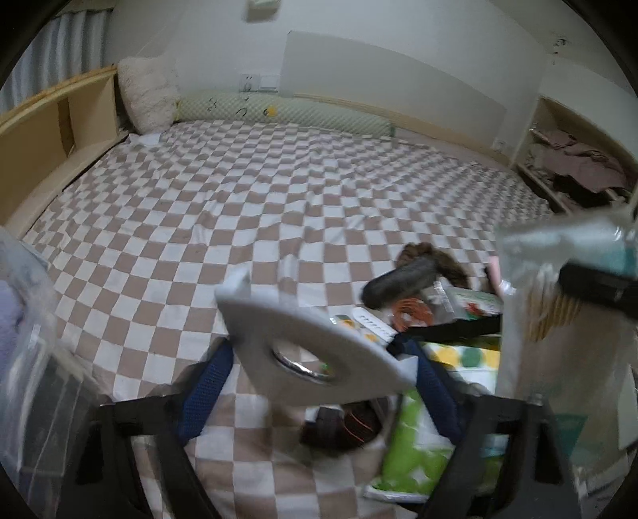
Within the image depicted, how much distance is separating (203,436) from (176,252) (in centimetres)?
27.0

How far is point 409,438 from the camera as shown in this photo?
17.0 cm

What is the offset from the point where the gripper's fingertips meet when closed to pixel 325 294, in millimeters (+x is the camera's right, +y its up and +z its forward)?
(11, 6, 200)

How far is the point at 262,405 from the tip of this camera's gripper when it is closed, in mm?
146

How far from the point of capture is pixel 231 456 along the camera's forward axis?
0.582 feet

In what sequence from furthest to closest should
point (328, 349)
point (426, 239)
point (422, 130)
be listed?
point (422, 130), point (426, 239), point (328, 349)

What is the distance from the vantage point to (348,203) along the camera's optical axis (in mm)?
483

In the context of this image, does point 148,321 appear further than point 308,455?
Yes

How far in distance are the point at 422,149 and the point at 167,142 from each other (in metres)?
0.931

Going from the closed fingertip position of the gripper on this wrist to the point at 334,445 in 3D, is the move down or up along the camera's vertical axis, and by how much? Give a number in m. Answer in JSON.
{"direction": "down", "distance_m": 0.118}

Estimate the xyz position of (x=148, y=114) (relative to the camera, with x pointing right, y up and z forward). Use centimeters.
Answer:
(-56.0, 52.9, 54.1)

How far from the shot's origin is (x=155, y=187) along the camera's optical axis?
1.403 feet

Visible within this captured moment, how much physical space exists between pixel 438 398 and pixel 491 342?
0.574 ft

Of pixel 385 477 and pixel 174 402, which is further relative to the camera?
pixel 385 477

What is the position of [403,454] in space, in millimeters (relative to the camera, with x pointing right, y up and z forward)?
(77, -161, 164)

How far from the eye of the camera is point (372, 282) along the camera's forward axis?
32.4 cm

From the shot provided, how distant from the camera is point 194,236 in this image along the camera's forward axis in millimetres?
366

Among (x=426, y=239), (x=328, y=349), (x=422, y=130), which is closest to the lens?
(x=328, y=349)

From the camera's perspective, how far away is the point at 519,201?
0.750m

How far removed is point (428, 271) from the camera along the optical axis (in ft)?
0.944

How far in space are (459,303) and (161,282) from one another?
397mm

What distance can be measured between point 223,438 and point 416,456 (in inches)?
7.14

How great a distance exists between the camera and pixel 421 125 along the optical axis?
931 mm

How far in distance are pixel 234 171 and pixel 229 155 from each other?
10.1 cm

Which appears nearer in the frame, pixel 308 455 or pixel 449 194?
pixel 308 455

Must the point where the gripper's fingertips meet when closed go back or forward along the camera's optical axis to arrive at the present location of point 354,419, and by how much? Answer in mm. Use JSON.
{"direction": "forward", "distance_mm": 37}

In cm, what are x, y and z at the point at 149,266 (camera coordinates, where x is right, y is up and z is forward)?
(-25.5, 1.1, 31.1)
